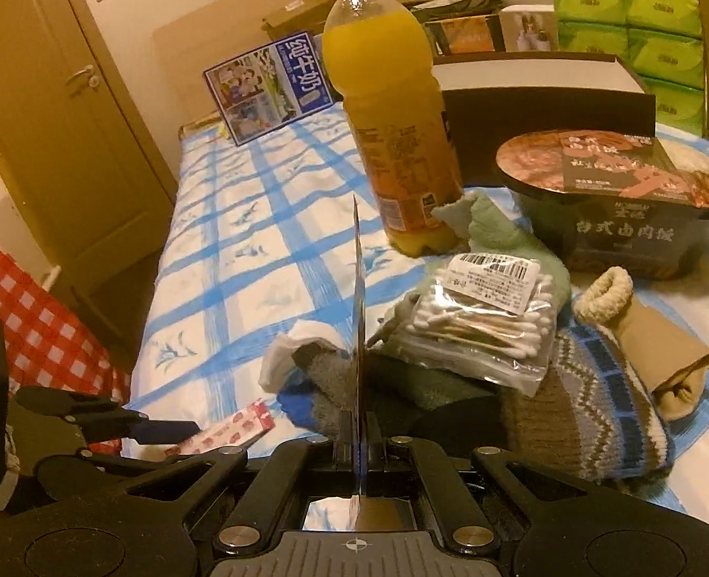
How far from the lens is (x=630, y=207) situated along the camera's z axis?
21.9 centimetres

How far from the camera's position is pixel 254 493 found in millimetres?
72

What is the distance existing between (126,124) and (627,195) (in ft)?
6.212

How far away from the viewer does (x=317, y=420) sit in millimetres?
243

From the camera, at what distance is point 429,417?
7.94 inches

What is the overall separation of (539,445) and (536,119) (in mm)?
328

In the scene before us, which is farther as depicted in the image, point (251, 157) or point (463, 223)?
point (251, 157)

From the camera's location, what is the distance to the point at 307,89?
93.1 cm

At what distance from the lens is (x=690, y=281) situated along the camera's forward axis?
0.793ft

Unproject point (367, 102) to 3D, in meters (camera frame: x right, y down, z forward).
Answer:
(0.010, -0.148, 0.293)

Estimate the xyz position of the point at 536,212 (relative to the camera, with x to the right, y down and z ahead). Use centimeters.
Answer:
(13.5, -5.9, 27.2)

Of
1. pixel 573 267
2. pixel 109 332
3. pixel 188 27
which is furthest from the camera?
pixel 188 27

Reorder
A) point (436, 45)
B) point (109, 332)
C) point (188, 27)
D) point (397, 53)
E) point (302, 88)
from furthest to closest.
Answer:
point (188, 27), point (109, 332), point (302, 88), point (436, 45), point (397, 53)

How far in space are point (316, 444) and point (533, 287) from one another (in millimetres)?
146

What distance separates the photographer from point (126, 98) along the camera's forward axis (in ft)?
4.689

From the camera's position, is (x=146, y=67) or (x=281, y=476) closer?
(x=281, y=476)

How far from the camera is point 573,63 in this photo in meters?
0.461

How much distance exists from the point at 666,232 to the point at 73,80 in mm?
2030

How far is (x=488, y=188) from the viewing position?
0.429 metres

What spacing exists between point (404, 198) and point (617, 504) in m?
0.305

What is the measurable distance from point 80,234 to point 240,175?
1.483 meters

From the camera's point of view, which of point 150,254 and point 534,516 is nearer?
point 534,516

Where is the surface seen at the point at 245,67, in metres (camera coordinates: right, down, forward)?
(-0.264, -0.545, 0.843)
